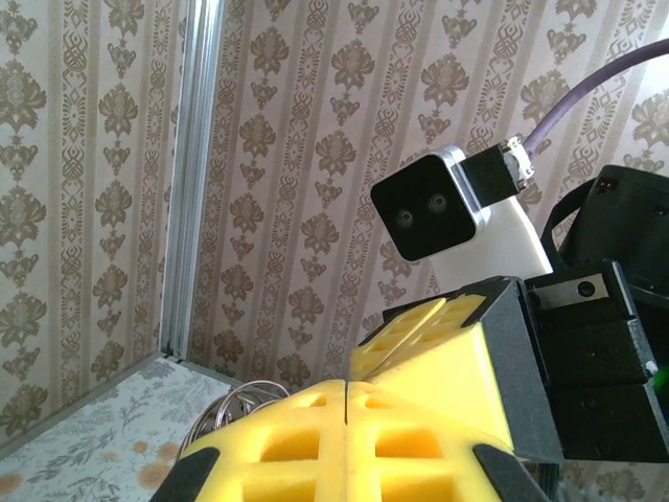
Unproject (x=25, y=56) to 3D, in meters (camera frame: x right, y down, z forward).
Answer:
(-0.339, -0.211, 0.438)

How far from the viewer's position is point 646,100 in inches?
20.53

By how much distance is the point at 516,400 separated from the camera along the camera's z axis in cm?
11.8

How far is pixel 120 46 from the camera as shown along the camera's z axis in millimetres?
543

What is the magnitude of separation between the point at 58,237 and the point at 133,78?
0.806 ft

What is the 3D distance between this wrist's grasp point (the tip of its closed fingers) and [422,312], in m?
0.068

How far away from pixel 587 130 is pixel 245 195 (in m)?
0.536

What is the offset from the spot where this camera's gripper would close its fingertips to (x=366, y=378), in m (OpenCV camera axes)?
(0.006, 0.001, 0.020)

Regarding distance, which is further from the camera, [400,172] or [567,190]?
[567,190]

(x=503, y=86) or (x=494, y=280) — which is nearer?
(x=494, y=280)

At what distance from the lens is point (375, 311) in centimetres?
69.3

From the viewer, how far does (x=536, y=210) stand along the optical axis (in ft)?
1.926

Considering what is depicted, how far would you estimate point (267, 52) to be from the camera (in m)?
0.653

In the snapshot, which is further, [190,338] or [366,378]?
[190,338]

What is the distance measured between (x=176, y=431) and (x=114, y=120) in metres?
0.455

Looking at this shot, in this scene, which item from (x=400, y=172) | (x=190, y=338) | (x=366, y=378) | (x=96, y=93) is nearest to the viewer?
(x=366, y=378)

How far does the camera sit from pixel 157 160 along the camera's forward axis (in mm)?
669

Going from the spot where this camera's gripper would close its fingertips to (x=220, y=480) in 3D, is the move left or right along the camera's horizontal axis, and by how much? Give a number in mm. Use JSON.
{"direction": "left", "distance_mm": 18}

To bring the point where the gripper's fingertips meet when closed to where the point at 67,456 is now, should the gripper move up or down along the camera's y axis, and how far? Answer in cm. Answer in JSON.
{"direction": "down", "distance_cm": 23.0}

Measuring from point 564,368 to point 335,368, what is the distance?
0.622m

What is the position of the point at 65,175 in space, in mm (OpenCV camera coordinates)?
(-351, -98, 519)

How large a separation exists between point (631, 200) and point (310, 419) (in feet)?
0.646

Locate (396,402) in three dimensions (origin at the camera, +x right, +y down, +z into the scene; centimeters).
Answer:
(1.1, 2.9, 7.9)

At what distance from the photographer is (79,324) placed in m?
0.607

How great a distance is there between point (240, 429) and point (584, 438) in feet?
0.416

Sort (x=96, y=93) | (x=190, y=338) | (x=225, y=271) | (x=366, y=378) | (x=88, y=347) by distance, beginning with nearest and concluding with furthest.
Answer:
1. (x=366, y=378)
2. (x=96, y=93)
3. (x=88, y=347)
4. (x=225, y=271)
5. (x=190, y=338)

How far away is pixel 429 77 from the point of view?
1.938 feet
